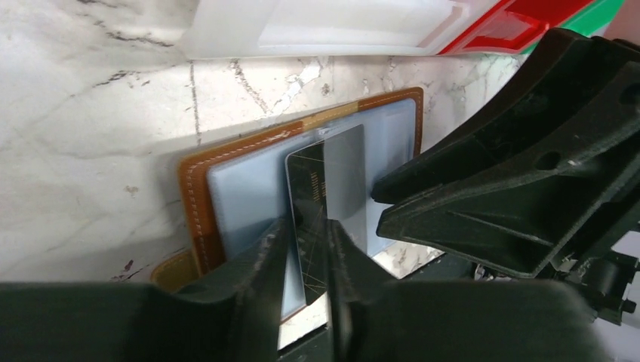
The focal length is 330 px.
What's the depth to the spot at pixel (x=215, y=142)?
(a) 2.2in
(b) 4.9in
b

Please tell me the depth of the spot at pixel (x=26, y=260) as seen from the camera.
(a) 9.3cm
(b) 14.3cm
a

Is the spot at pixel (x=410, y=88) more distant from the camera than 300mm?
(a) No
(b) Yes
a

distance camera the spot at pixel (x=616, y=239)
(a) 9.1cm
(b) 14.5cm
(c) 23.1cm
b

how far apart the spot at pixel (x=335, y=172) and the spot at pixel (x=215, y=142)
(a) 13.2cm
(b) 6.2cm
b

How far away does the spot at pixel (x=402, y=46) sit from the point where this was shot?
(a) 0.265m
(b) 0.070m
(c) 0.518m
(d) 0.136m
d

